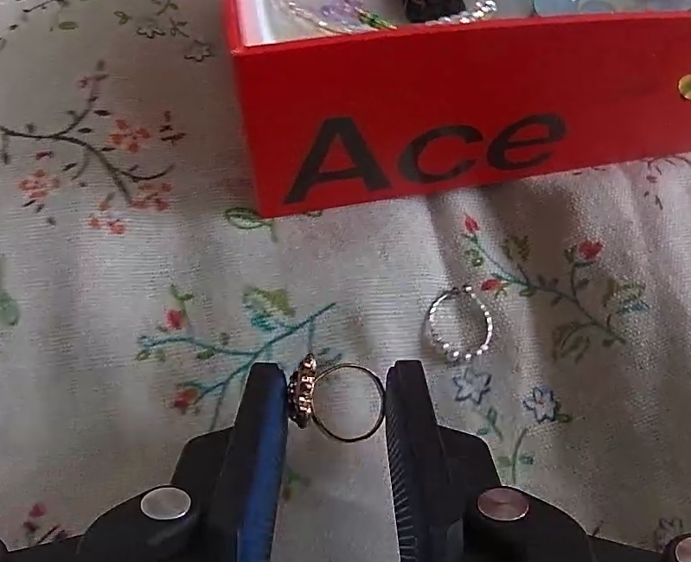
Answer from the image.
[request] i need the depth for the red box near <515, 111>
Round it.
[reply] 14cm
